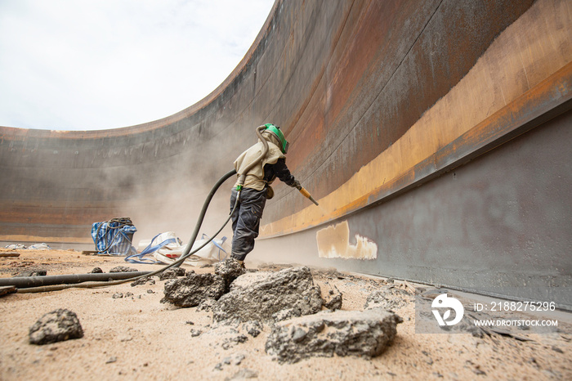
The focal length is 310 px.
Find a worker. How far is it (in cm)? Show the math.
Pixel: (256, 189)
Edges: (235, 259), (278, 127)
Apparent size = sqrt((278 - 235)^2 + (259 - 127)^2) = 139 px
True size ≈ 160.0 cm
Distance = focal length * true size / apparent size = 310 * 160.0 / 139 = 356.8 cm
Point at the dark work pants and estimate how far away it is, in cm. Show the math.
Pixel: (246, 220)
Edges: (239, 260), (252, 189)
Apparent size = sqrt((252 - 239)^2 + (260 - 189)^2) = 72 px
True size ≈ 80.0 cm
Distance = focal length * true size / apparent size = 310 * 80.0 / 72 = 344.4 cm
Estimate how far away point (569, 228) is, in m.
1.731
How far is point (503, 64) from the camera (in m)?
2.027
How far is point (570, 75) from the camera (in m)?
1.668
